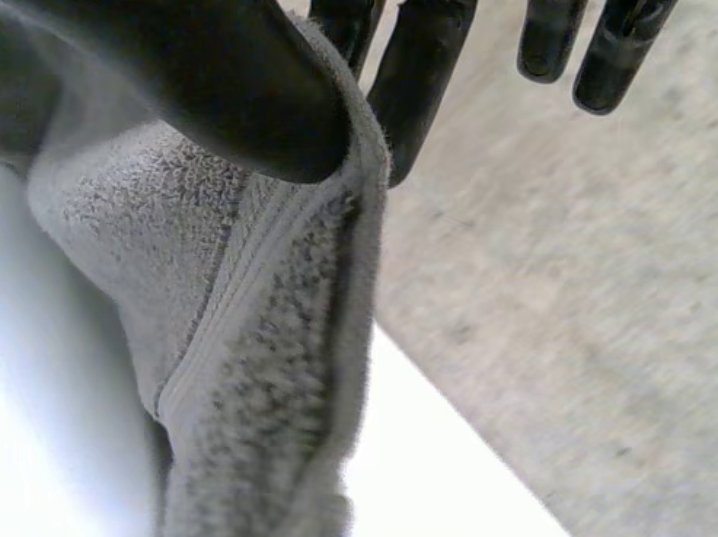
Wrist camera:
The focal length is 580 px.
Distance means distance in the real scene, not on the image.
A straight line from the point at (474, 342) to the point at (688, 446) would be 23.2 cm long.
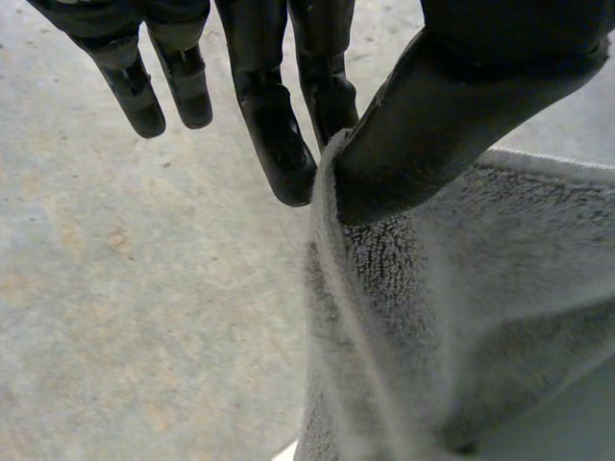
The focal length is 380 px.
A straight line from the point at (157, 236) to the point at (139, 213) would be 4.4 cm long.
